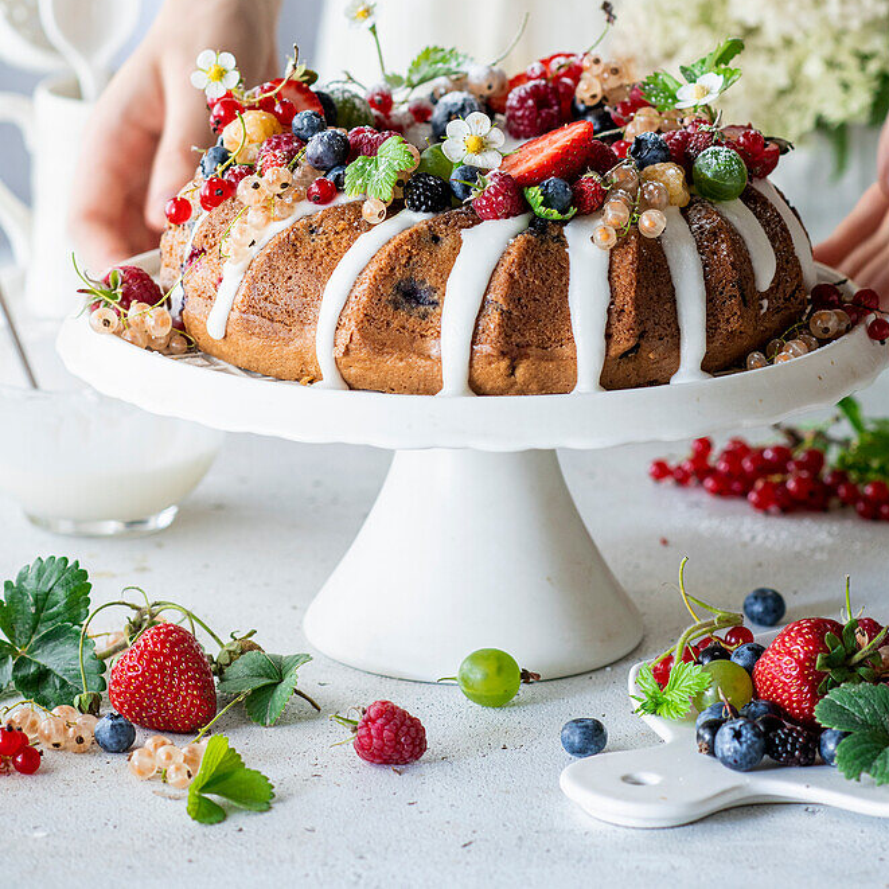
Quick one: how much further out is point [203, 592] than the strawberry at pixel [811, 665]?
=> around 15.2cm
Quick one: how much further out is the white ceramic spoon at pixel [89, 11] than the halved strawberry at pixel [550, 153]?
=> around 32.6cm
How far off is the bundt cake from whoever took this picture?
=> around 86.0cm
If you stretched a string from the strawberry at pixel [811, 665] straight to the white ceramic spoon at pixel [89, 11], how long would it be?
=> around 52.8cm
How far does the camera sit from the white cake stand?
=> around 92.0cm
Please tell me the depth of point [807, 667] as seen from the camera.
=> around 82.2cm
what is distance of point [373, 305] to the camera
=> around 85.5cm
